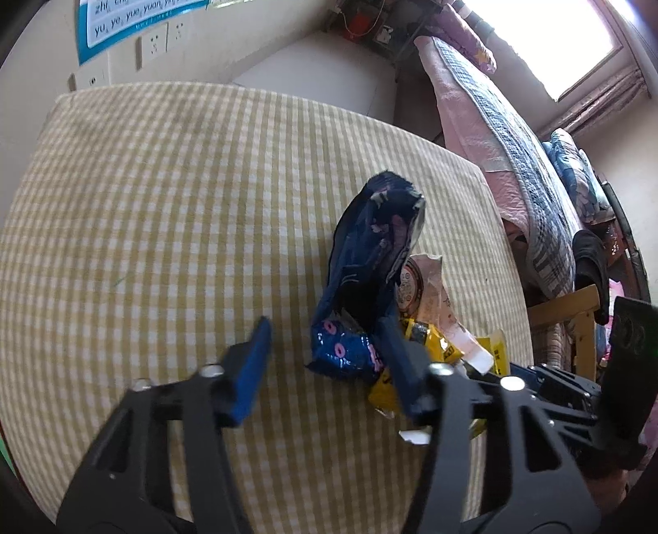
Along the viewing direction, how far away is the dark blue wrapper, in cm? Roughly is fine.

12 centimetres

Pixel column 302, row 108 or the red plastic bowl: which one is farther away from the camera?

no red plastic bowl in view

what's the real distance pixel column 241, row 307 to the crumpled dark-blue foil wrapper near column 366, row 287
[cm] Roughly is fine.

7 centimetres

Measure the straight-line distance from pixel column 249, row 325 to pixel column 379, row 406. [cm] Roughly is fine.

8 centimetres

